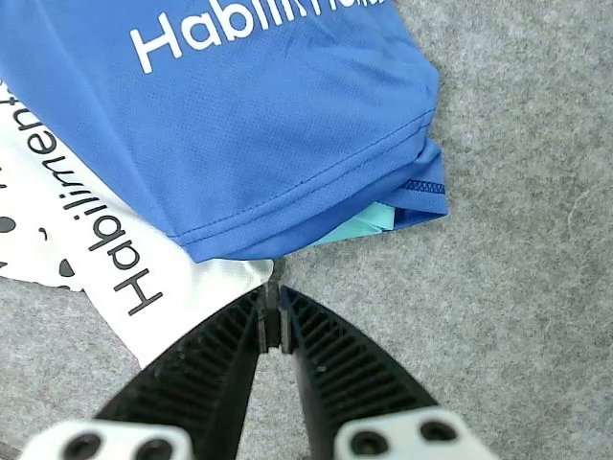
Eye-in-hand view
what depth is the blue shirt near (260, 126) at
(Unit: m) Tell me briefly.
Relative to the camera, the blue shirt near (260, 126) sits at a depth of 0.184 m.

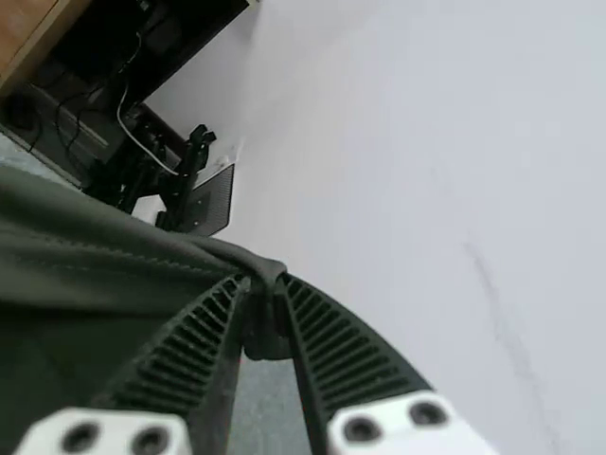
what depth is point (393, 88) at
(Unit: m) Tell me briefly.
Relative to the camera, point (393, 88) sits at a depth of 0.706 m.

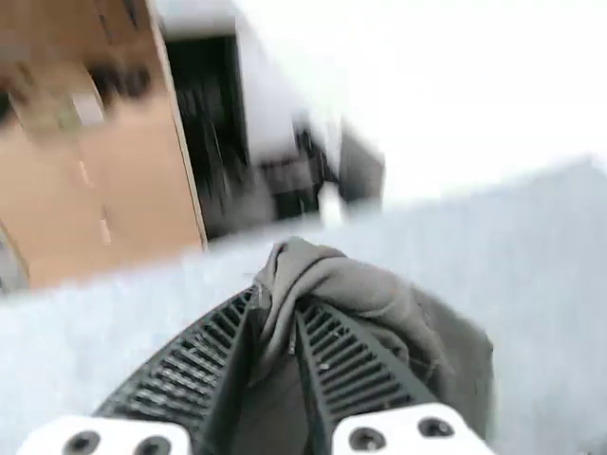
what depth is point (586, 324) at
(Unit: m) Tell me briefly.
Relative to the camera, point (586, 324) sits at a depth of 0.502 m.

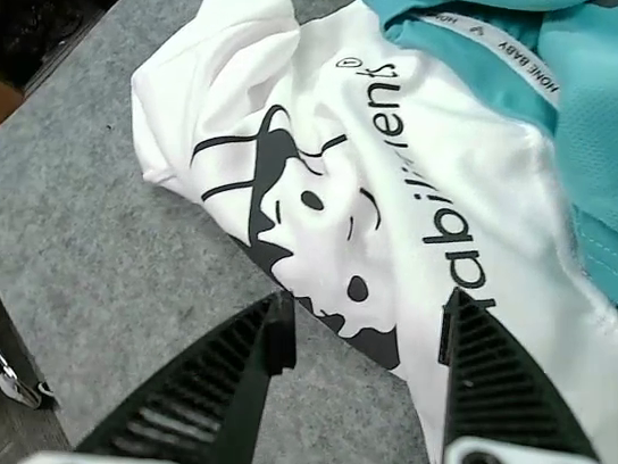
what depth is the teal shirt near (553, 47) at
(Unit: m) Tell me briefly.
Relative to the camera, the teal shirt near (553, 47) sits at a depth of 0.176 m.

